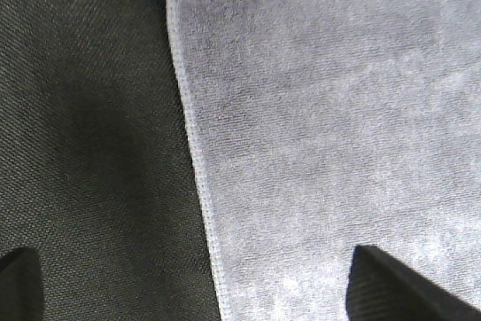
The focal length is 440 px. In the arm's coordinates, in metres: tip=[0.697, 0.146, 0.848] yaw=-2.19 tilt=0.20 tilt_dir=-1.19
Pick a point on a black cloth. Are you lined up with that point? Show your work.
Black cloth: at (50, 144)
Going straight down, the gripper lands at: (168, 181)
Gap right in the picture ≈ -0.059 m
Gap up in the picture ≈ 0.019 m
Picture right, in the arm's axes = (cos(yaw), sin(yaw)) = (cos(-2.19), sin(-2.19)) = (-0.580, -0.814)
Picture up, in the arm's axes = (-sin(yaw), cos(yaw)) = (0.814, -0.580)
Move = gap right × picture right + gap up × picture up = -0.059 × (-0.580, -0.814) + 0.019 × (0.814, -0.580) = (0.050, 0.037) m
Goal = tip + move = (0.697, 0.146) + (0.050, 0.037) = (0.747, 0.183) m
Length of the move = √(0.050² + 0.037²) = 0.062 m
Lined up (within 0.02 m)? 0.062 ≥ 0.02, so no
